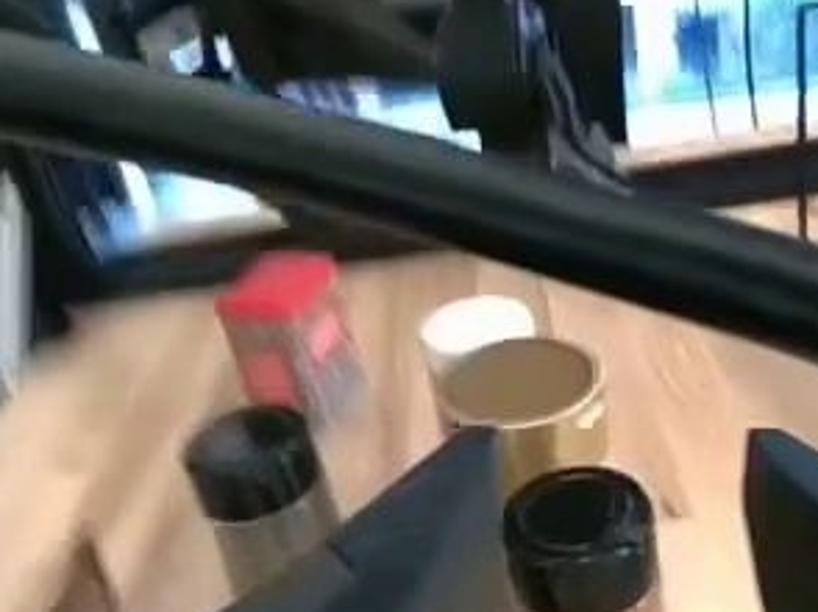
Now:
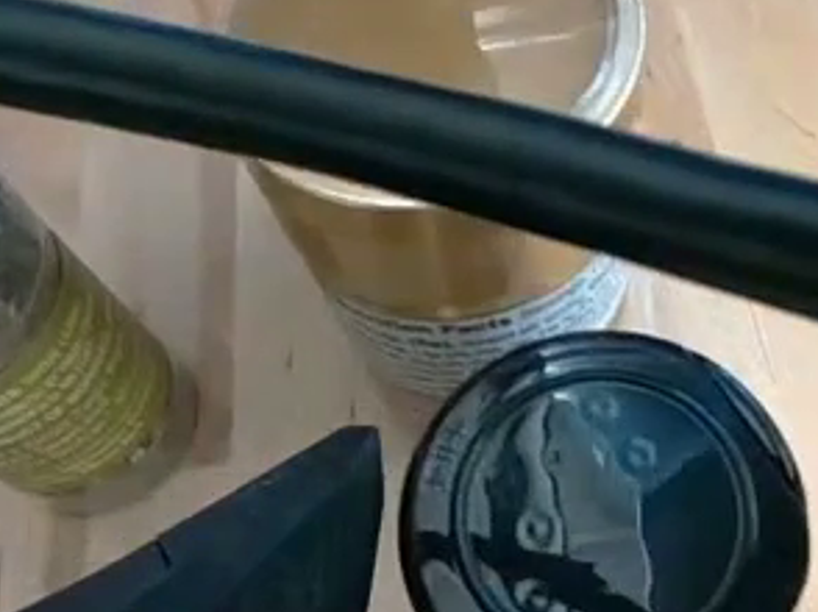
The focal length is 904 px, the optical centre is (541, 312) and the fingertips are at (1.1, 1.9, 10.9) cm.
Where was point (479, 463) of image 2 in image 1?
[532, 496]
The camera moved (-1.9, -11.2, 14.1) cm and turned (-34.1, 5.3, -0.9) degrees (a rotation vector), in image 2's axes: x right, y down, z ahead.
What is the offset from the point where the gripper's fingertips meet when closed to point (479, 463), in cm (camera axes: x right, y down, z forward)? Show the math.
In image 1: (532, 496)
Lens distortion: small
Without the rotation = (532, 496) rotated by (34.1, -5.3, 0.9) degrees = (444, -66)
Parallax in y = -66 - 463 = -529 px
Pixels from centre = -66 - 312 = -378 px
Depth = (focal length * move down - pixels from centre * move ahead) / parallax = (904 * (-11.2) - (-378) * 14.1) / (-529) = (-10124.8 - (-5329.8)) / (-529) = -4795 / (-529) = 9.1 cm
Right of the camera = (x - centre x) * depth / focal length = (479 - 541) * 9.1 / 904 = -0.6 cm
Down from the camera = (y - centre y) * depth / focal length = (463 - 312) * 9.1 / 904 = 1.5 cm
From the fingertips = (right, down, depth) - fingertips = (-0.6, 1.5, 9.1) - (1.1, 1.9, 10.9) = (-1.7, -0.4, -1.8) cm
Between the fingers? yes
